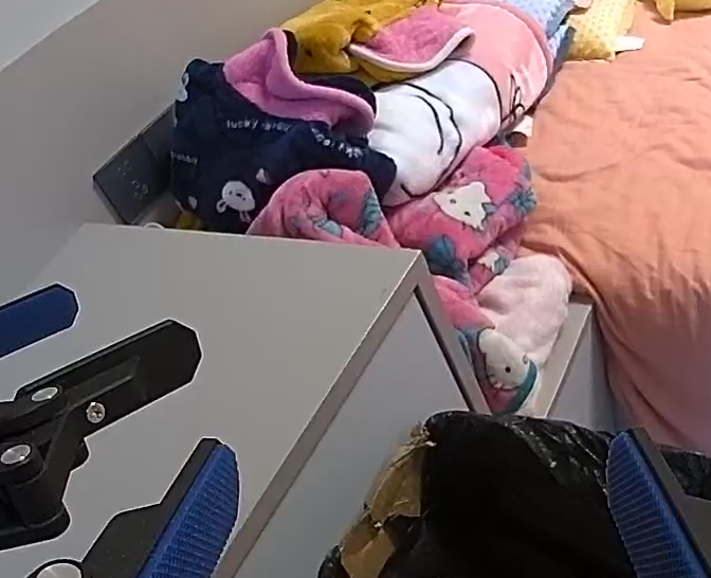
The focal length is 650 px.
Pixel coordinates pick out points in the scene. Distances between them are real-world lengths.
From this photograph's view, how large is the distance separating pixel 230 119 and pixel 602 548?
59.1cm

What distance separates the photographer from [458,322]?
638 mm

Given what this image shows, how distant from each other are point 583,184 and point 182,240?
0.574 metres

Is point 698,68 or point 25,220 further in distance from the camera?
point 698,68

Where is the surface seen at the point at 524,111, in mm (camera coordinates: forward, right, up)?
(1011, 273, 291)

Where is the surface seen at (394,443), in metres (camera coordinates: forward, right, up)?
(0.466, 0.027, -0.113)

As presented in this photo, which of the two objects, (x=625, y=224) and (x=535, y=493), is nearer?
(x=535, y=493)

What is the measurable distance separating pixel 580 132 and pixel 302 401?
784 mm

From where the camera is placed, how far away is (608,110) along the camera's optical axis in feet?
3.321

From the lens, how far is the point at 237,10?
915 mm

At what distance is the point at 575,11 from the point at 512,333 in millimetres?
845

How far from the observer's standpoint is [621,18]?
1.203 m

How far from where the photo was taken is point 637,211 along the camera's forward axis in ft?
2.669

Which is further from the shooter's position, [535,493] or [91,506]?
[535,493]

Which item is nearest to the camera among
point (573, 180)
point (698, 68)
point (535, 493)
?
point (535, 493)

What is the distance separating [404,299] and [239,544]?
203 millimetres

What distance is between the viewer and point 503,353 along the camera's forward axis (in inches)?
24.63

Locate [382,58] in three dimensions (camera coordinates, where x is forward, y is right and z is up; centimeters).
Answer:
(84.6, 3.3, 31.3)

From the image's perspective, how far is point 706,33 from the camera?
1080 millimetres

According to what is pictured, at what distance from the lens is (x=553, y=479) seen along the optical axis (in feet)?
1.381

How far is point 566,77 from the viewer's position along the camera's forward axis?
1136 mm

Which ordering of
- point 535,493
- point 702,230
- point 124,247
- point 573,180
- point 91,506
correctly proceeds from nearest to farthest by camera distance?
point 91,506, point 535,493, point 124,247, point 702,230, point 573,180

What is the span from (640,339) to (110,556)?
31.67 inches
